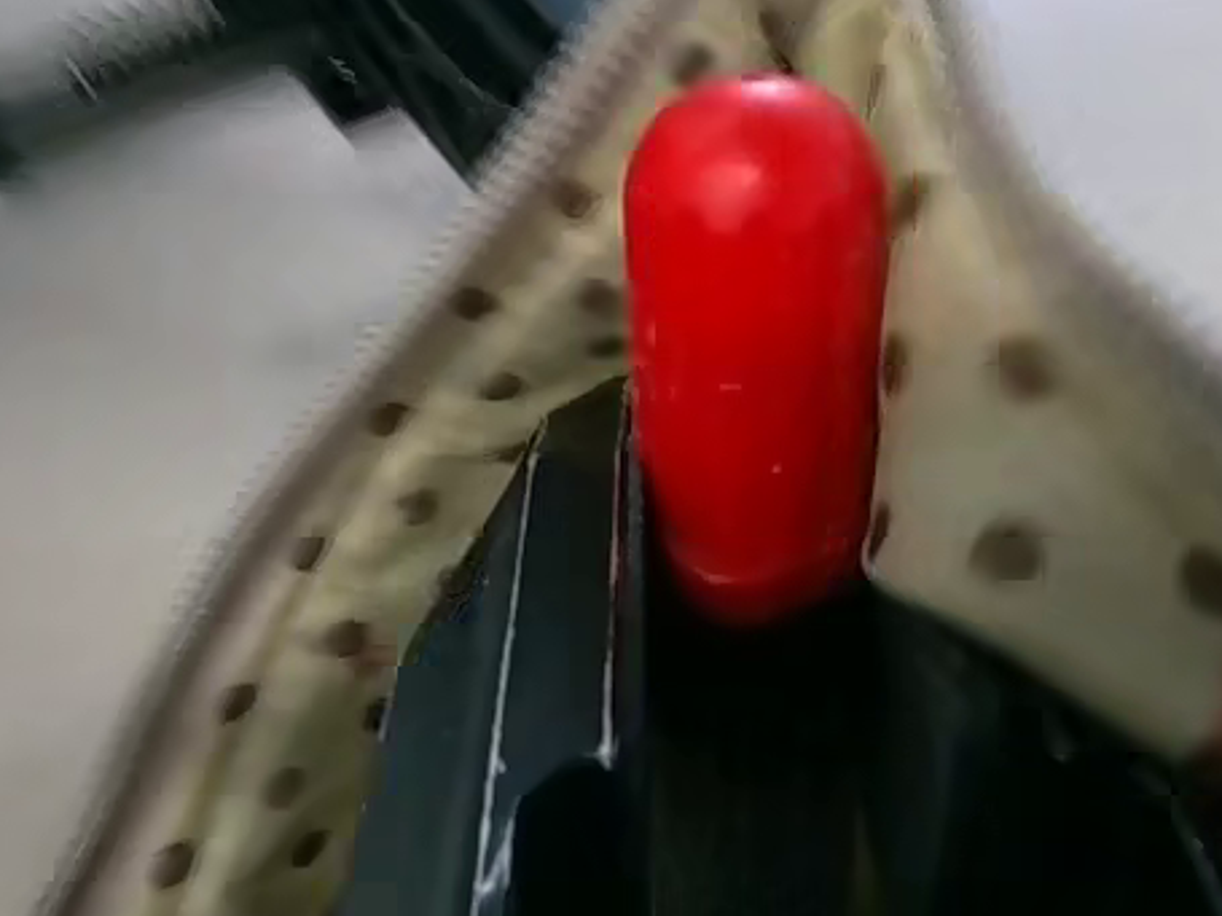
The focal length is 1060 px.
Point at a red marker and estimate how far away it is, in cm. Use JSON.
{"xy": [753, 181], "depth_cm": 6.2}
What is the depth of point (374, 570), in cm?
8.9
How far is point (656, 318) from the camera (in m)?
0.066
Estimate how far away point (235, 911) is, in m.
0.093
